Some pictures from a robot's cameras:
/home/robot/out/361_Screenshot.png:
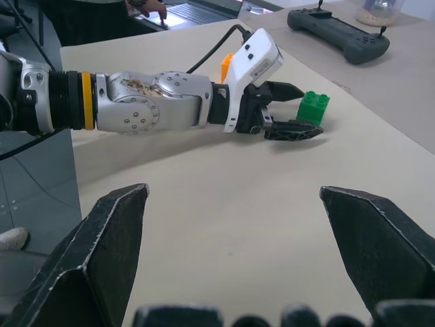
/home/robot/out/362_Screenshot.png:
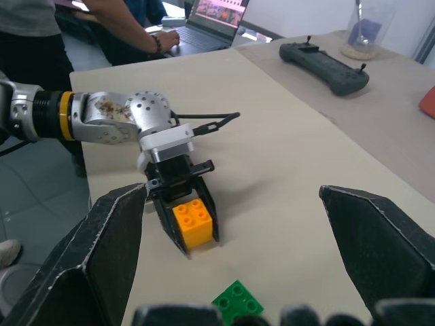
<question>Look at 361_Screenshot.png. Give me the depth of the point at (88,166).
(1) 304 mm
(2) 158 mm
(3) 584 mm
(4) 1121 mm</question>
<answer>1</answer>
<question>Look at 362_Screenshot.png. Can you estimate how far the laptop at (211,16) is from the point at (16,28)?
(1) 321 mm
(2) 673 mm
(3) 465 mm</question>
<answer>2</answer>
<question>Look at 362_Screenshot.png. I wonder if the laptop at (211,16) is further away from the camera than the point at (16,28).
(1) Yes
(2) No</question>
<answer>1</answer>
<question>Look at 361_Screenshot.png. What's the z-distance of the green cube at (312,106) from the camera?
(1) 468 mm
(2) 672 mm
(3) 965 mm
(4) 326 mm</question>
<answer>4</answer>
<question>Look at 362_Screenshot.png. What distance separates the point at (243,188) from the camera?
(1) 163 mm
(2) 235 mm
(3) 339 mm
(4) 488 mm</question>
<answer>3</answer>
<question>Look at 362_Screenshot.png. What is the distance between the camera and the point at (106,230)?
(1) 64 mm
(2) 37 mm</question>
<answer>1</answer>
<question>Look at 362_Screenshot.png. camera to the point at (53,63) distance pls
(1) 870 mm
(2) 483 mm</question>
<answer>1</answer>
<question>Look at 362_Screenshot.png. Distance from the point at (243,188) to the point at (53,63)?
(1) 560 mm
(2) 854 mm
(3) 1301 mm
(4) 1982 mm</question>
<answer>2</answer>
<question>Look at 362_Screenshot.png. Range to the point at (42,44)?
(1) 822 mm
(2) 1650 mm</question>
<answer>1</answer>
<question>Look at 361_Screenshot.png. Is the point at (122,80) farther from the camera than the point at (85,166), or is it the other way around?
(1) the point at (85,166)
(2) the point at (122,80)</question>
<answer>1</answer>
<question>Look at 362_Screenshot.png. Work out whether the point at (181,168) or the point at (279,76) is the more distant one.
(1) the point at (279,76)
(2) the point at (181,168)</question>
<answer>1</answer>
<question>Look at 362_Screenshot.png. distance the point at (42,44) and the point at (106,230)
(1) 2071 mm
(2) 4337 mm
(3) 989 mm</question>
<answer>3</answer>
